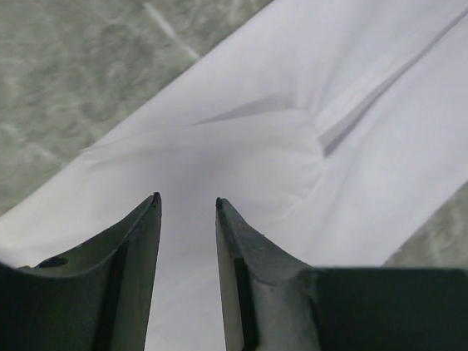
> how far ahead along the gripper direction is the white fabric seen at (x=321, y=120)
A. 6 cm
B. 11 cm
B
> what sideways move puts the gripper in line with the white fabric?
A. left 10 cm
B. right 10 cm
B
